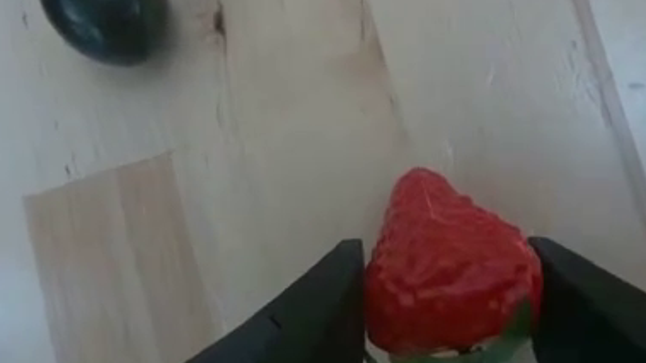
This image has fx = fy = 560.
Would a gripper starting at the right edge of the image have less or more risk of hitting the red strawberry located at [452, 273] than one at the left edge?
More.
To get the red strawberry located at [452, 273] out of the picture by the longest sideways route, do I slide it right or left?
Left.
